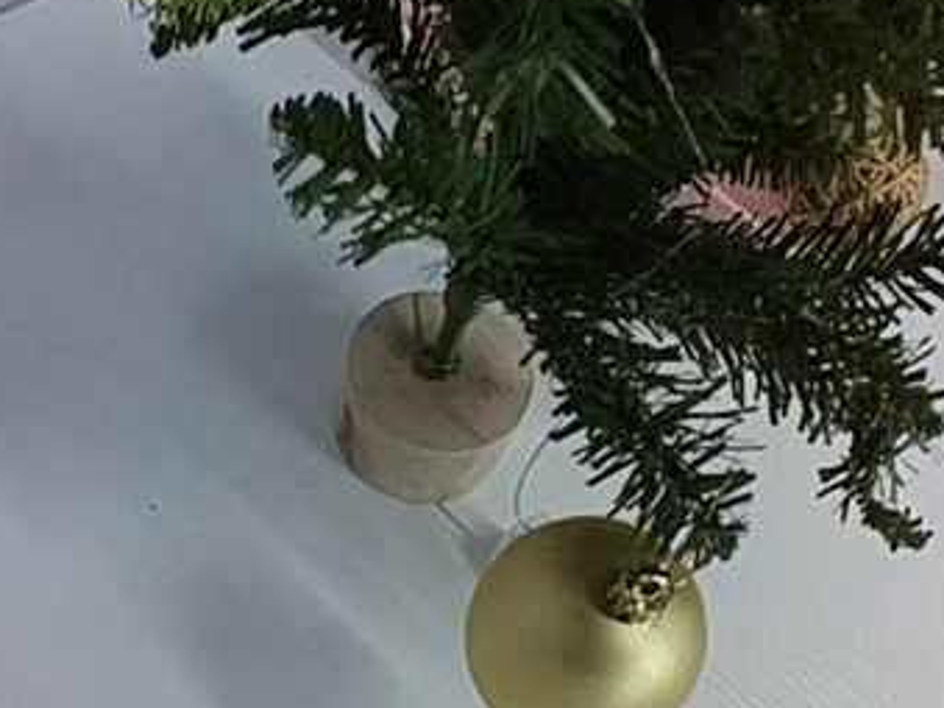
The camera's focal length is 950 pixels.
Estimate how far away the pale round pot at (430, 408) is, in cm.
36.1
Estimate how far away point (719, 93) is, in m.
0.162
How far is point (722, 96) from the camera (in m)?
0.161
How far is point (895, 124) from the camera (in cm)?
15.3
